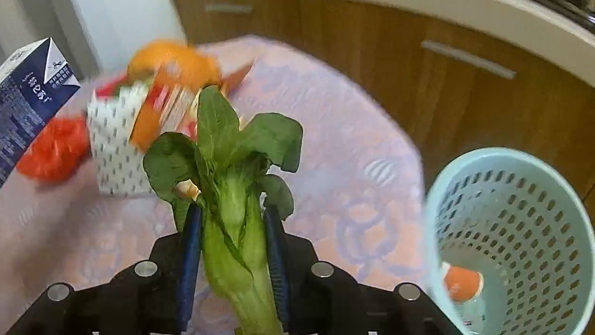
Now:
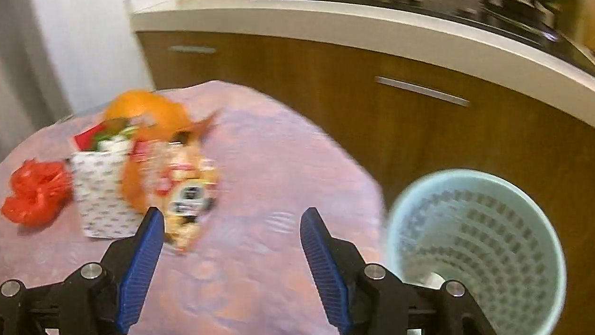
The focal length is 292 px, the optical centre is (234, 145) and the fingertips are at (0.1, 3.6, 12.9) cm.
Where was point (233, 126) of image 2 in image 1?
[267, 82]
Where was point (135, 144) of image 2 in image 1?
[155, 92]
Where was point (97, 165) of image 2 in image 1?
[115, 113]
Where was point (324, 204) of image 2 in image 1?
[360, 169]
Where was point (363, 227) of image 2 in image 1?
[403, 197]
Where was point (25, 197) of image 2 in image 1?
[41, 153]
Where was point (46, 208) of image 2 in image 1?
[62, 164]
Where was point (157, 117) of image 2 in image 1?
[182, 67]
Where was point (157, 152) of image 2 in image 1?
[179, 102]
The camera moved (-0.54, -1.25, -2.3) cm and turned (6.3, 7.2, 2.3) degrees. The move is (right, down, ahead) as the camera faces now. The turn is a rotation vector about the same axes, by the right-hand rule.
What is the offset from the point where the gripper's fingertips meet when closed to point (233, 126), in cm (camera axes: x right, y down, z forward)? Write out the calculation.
In image 1: (267, 82)
Lens distortion: too large to triangulate
Estimated depth ≈ 36.1 cm
Right of the camera = (x - centre x) × depth / focal length = (233 - 234) × 36.1 / 292 = -0.1 cm
Down from the camera = (y - centre y) × depth / focal length = (126 - 145) × 36.1 / 292 = -2.3 cm
From the fingertips = (right, down, depth) - fingertips = (-0.1, -2.3, 36.1) - (0.1, 3.6, 12.9) = (-0.2, -5.9, 23.2) cm
Between the fingers? no
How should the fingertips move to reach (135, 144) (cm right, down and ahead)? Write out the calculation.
In image 1: (155, 92)
Lens distortion: small
Corrected for the turn = (155, 92) rotated by (-6.3, -7.2, -2.3) degrees = (114, 127)
Parallax in x = 114 - 135 = -21 px
Pixels from centre = 114 - 234 = -120 px
Depth = (focal length × move right - pixels from centre × move ahead) / parallax = (292 × (-0.54) - (-120) × (-2.3)) / (-21) = (-157.68 - 276) / (-21) = -433.68 / (-21) = 20.7 cm
Right of the camera ≈ -7.3 cm
Down from the camera ≈ -0.1 cm
From the fingertips = (right, down, depth) - fingertips = (-7.3, -0.1, 20.7) - (0.1, 3.6, 12.9) = (-7.4, -3.7, 7.8) cm
Between the fingers? no
